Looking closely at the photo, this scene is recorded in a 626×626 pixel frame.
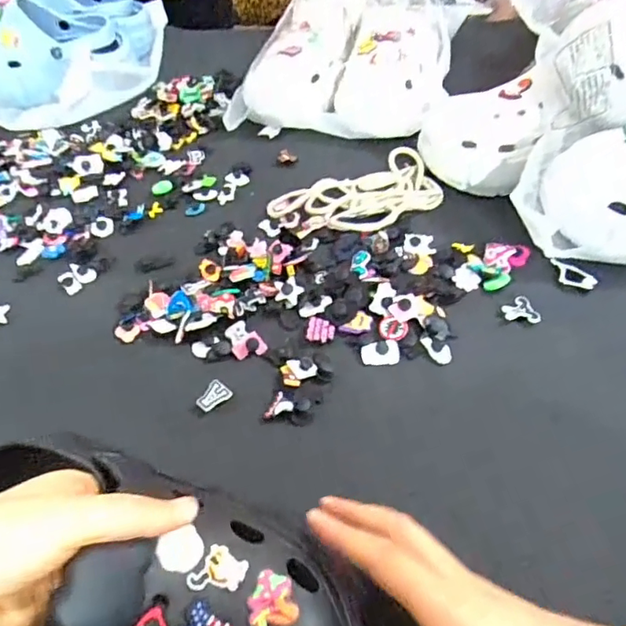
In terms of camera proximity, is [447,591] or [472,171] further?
[472,171]

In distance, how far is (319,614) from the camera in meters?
0.272

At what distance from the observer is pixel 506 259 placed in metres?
0.516

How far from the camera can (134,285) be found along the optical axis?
0.546m

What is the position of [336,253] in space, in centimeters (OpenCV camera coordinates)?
(2.3, -6.0, 54.0)

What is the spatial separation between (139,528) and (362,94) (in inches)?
22.76

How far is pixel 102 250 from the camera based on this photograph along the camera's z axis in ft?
1.897

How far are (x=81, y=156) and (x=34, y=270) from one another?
0.620 feet

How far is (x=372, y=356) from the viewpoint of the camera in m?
0.454

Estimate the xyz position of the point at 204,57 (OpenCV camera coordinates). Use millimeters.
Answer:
(-177, -416, 872)

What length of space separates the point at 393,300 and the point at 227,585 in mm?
283

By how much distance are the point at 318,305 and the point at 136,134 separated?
0.383 meters

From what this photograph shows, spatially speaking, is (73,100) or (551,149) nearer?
(551,149)

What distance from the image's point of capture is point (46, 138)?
70.7cm

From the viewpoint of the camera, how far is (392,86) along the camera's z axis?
0.655m

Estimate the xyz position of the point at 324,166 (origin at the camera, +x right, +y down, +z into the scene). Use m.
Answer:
(0.014, -0.180, 0.658)

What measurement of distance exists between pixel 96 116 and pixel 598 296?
66.1 centimetres

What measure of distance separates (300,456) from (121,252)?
0.305 metres

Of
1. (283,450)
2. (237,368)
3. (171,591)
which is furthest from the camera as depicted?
(237,368)

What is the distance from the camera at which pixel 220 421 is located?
424 mm

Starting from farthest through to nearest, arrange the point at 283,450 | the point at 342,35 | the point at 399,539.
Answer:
1. the point at 342,35
2. the point at 283,450
3. the point at 399,539

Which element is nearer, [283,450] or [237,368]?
[283,450]

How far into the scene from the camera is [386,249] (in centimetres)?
53.7
